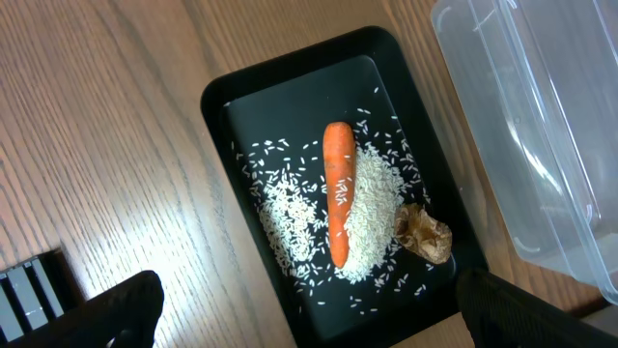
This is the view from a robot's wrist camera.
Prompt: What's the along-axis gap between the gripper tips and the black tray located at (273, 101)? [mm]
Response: Approximately 237 millimetres.

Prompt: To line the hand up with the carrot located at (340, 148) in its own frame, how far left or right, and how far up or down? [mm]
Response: It's 27 millimetres to the right and 34 millimetres down in the gripper's frame.

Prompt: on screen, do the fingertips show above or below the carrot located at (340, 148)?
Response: In the photo, the fingertips are below the carrot located at (340, 148).

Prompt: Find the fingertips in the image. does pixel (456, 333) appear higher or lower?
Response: In the image, pixel (456, 333) appears lower than the fingertips.

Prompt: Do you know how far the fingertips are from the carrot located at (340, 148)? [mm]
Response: I estimate 205 millimetres.

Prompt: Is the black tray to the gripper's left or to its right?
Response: Left for the black tray.

